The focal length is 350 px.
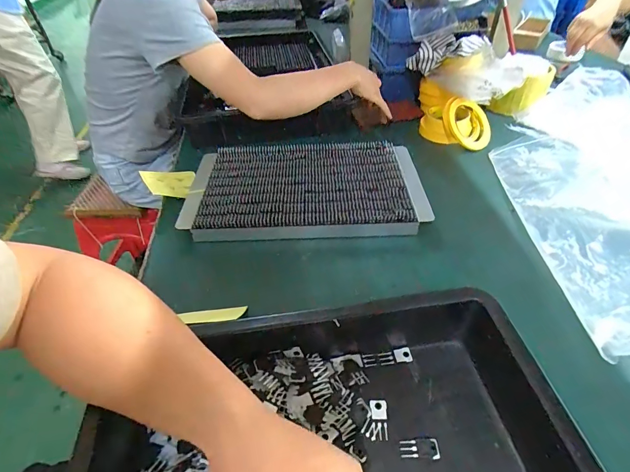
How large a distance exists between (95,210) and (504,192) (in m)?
1.016

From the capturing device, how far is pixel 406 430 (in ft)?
1.073

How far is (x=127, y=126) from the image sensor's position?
0.838 metres

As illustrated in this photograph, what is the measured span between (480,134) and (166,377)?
73.5 cm

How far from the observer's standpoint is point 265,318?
338 millimetres

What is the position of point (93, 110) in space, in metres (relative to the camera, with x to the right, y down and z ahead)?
(-0.512, -0.290, 0.819)

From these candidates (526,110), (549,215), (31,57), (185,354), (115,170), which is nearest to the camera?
(185,354)

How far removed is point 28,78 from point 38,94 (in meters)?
0.081

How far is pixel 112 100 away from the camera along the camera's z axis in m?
0.788

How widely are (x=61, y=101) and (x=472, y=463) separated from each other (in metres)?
2.308

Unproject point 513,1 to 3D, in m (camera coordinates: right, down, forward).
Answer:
(0.480, -0.567, 0.858)

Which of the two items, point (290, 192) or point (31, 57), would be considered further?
point (31, 57)

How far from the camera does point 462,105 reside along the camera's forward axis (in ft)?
2.393

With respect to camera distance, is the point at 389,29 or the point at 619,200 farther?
the point at 389,29

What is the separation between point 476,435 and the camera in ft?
1.056

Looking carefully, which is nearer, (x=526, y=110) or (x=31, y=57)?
(x=526, y=110)

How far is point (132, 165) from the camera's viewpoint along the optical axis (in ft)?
2.934

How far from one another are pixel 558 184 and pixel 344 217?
1.144ft

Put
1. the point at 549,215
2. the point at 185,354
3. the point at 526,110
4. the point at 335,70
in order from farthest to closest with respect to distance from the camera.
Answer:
1. the point at 526,110
2. the point at 335,70
3. the point at 549,215
4. the point at 185,354

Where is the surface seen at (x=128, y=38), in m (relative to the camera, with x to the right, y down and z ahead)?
(-0.364, -0.386, 0.693)

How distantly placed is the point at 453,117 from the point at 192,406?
0.704 meters

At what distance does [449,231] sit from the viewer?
0.527 m

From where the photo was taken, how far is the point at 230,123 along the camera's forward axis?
773 mm
